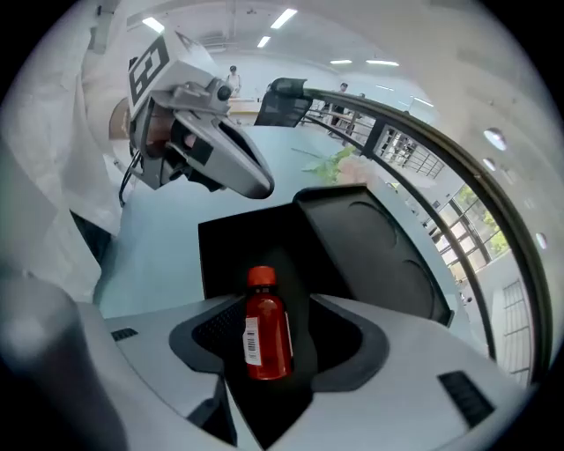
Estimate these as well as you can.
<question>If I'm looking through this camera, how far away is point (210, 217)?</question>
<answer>21.5 centimetres</answer>
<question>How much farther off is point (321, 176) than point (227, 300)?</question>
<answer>24.9 centimetres</answer>
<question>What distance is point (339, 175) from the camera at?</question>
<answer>28.5 centimetres</answer>
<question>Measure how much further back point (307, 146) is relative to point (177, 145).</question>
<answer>39.5 centimetres</answer>
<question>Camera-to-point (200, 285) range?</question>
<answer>14.7 centimetres</answer>
